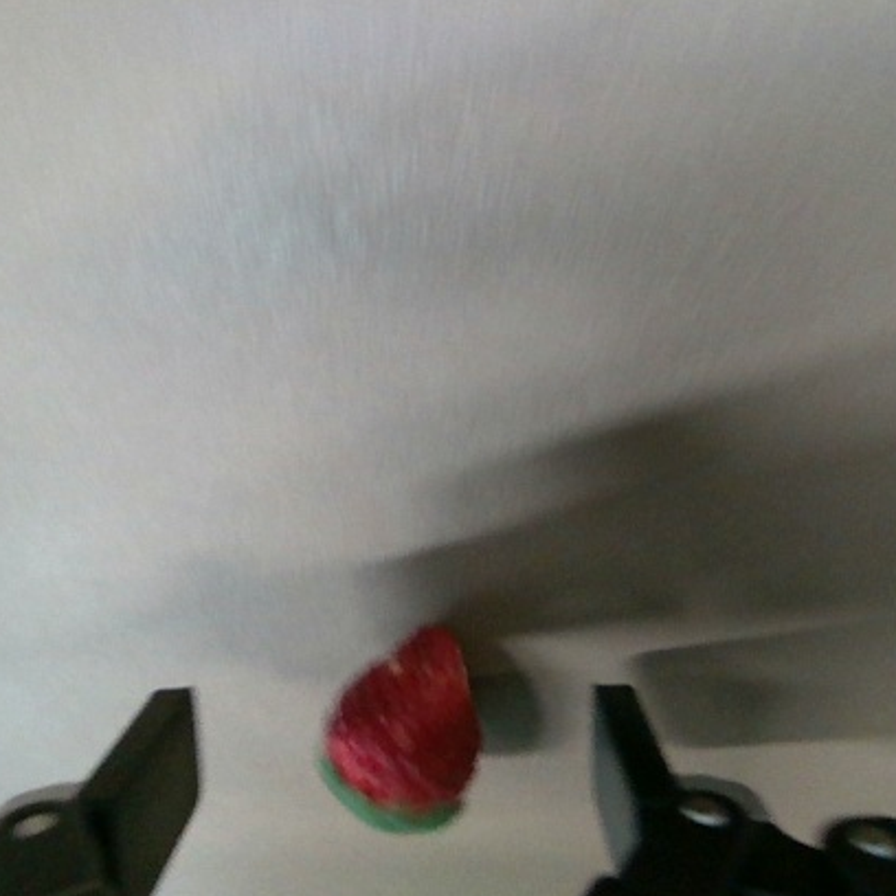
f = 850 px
What's the depth of the strawberry in this frame, in cm? Round it. Don't use digits. Fifteen centimetres.
